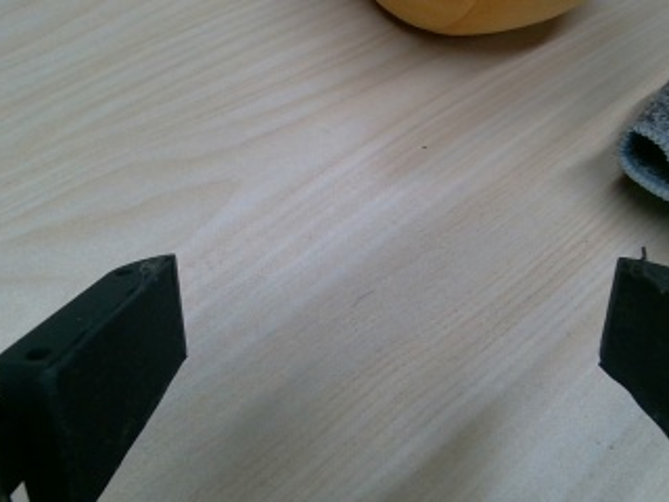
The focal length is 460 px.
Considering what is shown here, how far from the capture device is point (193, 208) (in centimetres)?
15.1

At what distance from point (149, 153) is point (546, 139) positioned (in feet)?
0.48

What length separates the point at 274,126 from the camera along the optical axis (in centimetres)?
17.0

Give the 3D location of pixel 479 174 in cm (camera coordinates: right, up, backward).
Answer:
(5.3, 2.8, -16.3)

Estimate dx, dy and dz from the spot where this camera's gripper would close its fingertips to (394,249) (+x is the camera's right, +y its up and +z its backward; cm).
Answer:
(0.5, 0.8, -3.3)

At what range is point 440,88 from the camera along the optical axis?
184mm

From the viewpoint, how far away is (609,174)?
0.541 feet

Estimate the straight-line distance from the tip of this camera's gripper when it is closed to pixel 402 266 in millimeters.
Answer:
31

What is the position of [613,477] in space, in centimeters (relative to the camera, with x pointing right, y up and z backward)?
(7.3, -5.9, -11.5)

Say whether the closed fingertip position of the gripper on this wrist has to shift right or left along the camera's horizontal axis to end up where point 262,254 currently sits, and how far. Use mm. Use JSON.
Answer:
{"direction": "left", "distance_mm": 36}

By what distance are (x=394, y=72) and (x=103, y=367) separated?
161mm

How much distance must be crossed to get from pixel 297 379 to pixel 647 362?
8.2cm

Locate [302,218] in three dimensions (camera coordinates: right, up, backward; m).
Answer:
(-0.011, 0.011, -0.151)

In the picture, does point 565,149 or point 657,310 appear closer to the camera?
point 657,310

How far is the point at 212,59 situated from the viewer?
0.19 metres

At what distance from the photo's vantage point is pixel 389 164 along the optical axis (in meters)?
0.16

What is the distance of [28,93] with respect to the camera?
0.17 meters

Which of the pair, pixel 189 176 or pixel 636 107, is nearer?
pixel 189 176

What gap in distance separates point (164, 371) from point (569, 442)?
10.5cm

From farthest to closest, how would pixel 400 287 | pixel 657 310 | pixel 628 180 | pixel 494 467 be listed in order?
pixel 628 180, pixel 400 287, pixel 494 467, pixel 657 310

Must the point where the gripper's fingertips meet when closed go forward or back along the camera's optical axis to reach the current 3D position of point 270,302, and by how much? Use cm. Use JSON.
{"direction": "forward", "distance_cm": 2.3}

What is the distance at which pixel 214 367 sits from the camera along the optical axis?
0.415 ft

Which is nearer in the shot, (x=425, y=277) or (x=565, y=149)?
(x=425, y=277)

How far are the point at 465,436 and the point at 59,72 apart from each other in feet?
0.64

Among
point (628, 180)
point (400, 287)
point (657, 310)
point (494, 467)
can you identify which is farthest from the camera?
point (628, 180)

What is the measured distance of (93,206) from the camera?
0.15m

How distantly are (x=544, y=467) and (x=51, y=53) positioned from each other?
0.23m
